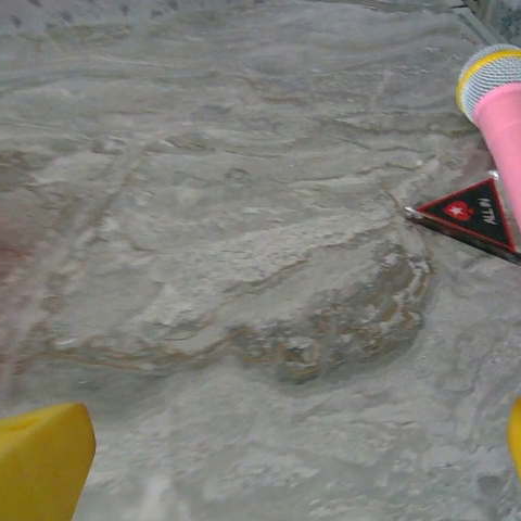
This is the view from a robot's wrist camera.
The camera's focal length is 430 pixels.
How far do the arm's fingertips sit from the dark triangular card? Answer in mm. 194
In gripper terms, how much left/right and up/down until the tool tip points at the pink toy microphone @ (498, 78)? Answer in mm. 129 right, 63 up
Tell me the along-axis distance from the gripper's tips to the pink toy microphone. Answer in mm. 224
